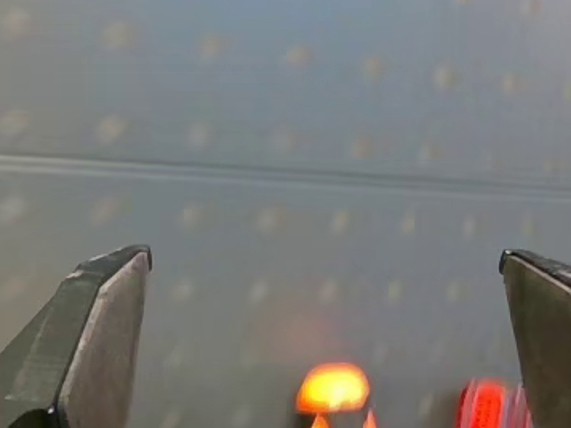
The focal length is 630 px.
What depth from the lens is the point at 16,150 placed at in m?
0.172

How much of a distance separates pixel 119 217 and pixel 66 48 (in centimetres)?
4.9

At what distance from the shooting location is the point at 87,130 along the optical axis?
0.576 feet

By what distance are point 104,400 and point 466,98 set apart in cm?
15.6

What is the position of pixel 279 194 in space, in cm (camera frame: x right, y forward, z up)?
(-0.2, 19.9, 0.6)

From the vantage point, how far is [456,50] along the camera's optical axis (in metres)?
0.201

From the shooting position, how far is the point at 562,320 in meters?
0.106

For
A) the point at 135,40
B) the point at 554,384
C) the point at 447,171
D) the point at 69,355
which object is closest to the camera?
the point at 69,355

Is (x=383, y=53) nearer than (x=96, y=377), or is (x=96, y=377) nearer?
(x=96, y=377)

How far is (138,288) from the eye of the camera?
0.117m

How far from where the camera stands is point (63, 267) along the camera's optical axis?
0.609 ft

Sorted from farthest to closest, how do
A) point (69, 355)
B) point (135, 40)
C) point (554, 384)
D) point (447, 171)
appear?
point (447, 171) > point (135, 40) > point (554, 384) > point (69, 355)

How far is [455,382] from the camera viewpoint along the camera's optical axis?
0.245m

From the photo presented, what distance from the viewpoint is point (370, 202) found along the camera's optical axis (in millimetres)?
209

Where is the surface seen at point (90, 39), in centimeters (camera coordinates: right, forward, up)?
(-5.2, 16.8, 4.6)

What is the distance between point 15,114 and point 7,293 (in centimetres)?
5.3

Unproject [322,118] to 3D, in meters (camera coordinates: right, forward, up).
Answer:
(0.011, 0.195, 0.029)

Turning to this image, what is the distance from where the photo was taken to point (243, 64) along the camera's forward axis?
183 mm

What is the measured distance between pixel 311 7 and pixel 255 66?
0.023 m

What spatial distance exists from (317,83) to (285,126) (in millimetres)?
16

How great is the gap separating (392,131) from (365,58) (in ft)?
0.083

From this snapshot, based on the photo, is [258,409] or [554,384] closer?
[554,384]

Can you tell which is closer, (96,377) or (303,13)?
(96,377)
